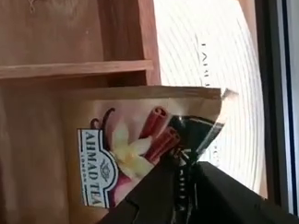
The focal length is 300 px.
**Question:** What left-right shift would put the TCP in line with the tan vanilla tea sachet @ <135, 154> (cm)? Use a full sentence.
**Answer:** In the left-right direction, the tan vanilla tea sachet @ <135, 154> is displaced from the claw by 2.0 cm to the left.

**Question:** How far does the TCP still need to travel forward to reach the level of the tan vanilla tea sachet @ <135, 154> (cm)? Use a full sentence.
**Answer:** The forward distance from the fingertips along the gripper's axis to the tan vanilla tea sachet @ <135, 154> is 0.5 cm.

